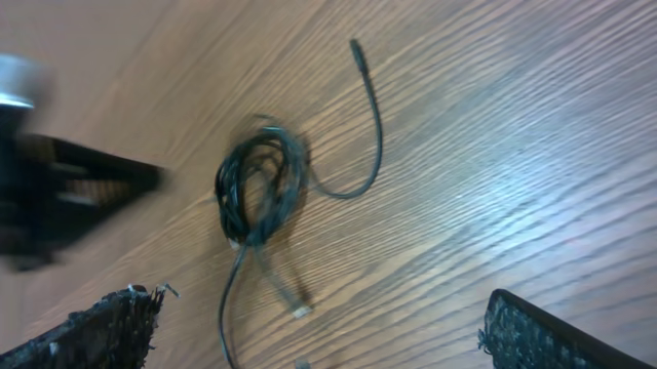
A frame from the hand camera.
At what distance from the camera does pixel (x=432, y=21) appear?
~28.3 centimetres
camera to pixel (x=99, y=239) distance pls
~59.6 centimetres
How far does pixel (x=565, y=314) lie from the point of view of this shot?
~20.2 centimetres
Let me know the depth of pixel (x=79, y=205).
~19.6 centimetres
